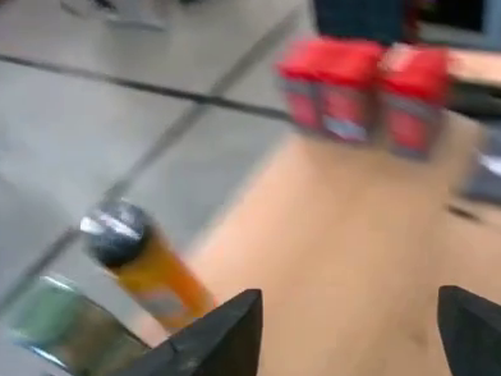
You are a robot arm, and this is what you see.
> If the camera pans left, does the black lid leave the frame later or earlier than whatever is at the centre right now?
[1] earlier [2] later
[2]
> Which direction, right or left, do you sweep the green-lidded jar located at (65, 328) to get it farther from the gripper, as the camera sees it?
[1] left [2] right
[1]
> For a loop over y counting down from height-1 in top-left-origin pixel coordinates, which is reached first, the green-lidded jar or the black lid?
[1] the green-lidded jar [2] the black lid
[1]
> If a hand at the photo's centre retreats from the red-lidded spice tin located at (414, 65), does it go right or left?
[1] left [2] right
[1]
